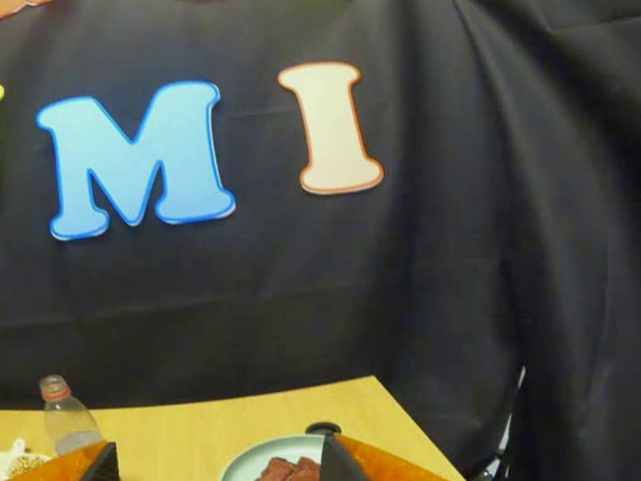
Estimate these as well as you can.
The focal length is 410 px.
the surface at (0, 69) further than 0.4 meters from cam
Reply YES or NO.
YES.
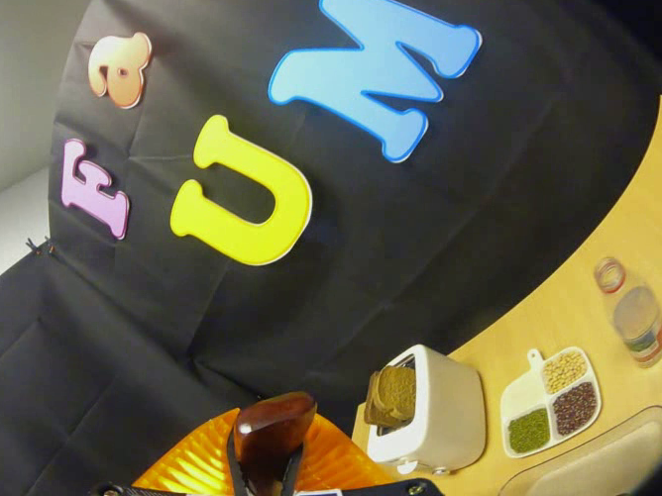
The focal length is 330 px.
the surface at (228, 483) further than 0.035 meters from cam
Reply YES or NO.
YES.
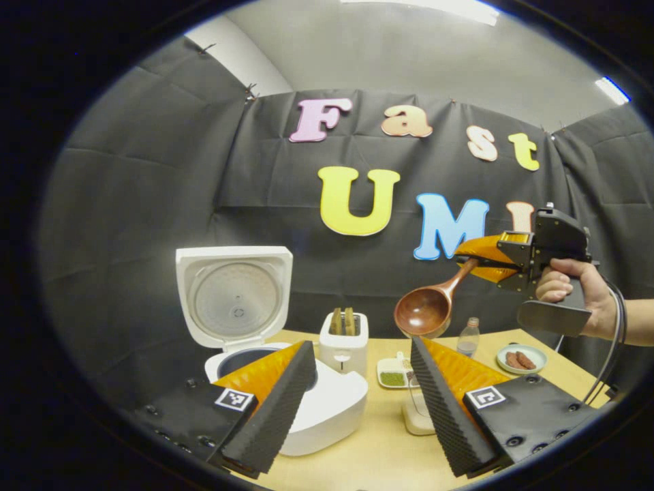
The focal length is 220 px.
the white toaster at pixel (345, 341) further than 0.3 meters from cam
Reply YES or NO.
YES.
